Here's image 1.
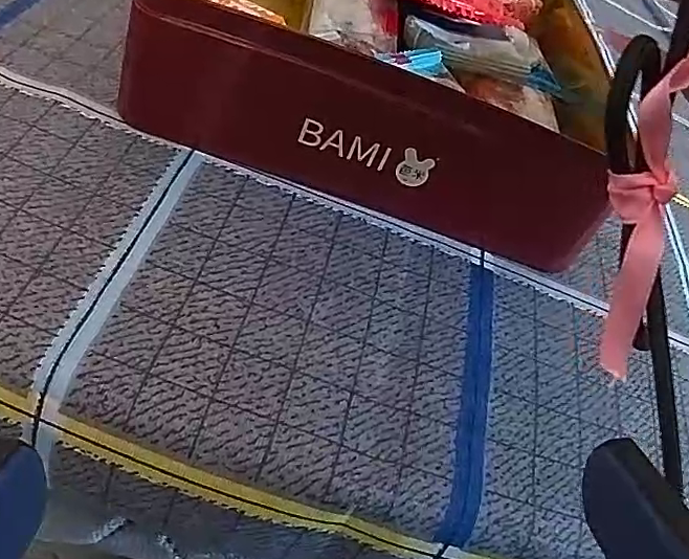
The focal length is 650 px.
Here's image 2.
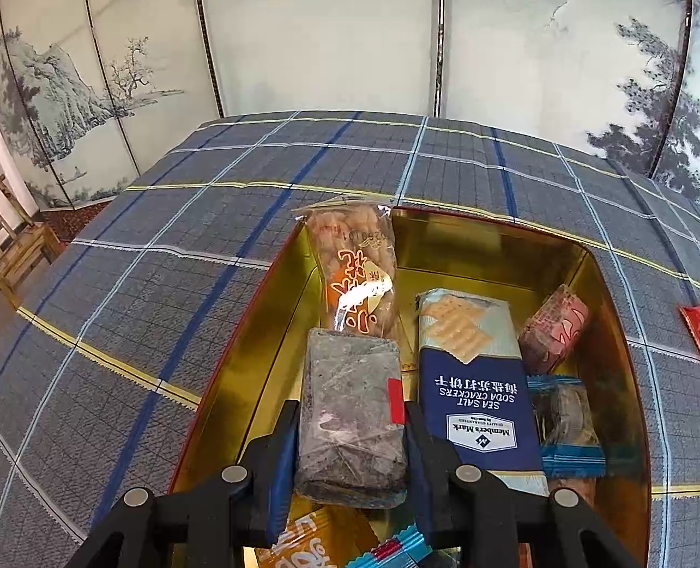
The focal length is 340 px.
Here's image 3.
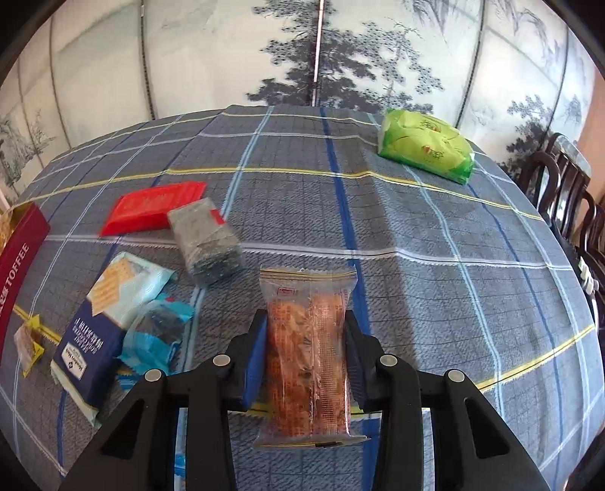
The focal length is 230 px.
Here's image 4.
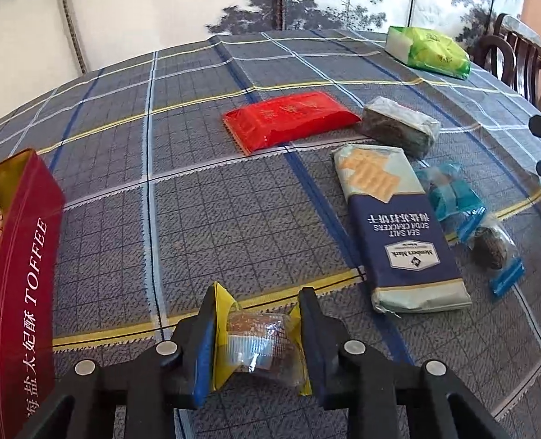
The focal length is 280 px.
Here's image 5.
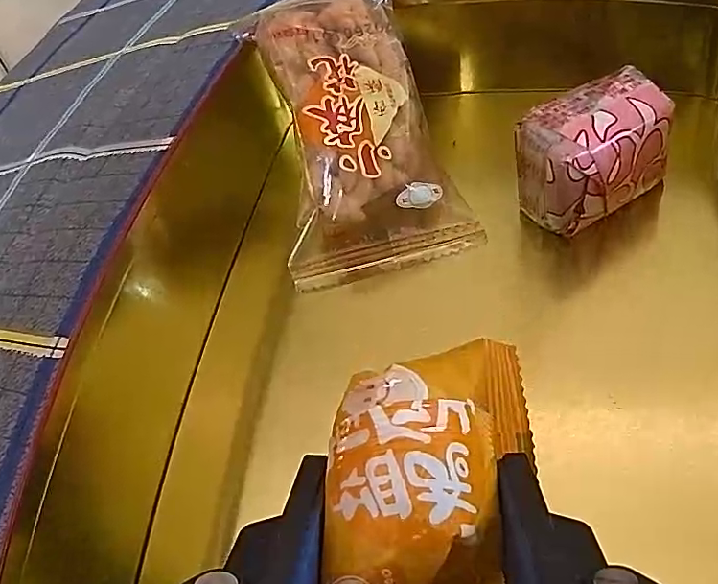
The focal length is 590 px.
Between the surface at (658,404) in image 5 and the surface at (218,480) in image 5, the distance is 11.6 cm.
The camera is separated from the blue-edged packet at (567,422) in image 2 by 11.8 cm.
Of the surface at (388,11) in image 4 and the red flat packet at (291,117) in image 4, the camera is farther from the surface at (388,11) in image 4.
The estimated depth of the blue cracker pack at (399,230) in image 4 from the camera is 13.7 cm.
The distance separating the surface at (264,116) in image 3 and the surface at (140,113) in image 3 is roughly 51.0 cm.
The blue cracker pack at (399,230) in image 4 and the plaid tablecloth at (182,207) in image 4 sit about 12.9 cm from each other.
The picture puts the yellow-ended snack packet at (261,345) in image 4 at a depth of 9.4 cm.
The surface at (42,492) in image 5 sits 10.4 cm from the camera.
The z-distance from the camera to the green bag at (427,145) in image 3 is 24.2 cm.
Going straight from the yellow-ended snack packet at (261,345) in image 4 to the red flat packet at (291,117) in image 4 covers 17.4 cm.
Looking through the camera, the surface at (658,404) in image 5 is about 13.2 cm away.
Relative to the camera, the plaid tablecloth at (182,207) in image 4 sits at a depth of 17.0 cm.
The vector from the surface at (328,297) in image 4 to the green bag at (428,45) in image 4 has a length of 43.1 cm.
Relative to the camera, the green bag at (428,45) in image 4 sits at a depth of 32.4 cm.
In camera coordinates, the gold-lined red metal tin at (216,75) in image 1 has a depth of 18.7 cm.
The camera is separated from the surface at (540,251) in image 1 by 22.1 cm.
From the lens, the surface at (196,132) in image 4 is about 22.4 cm away.
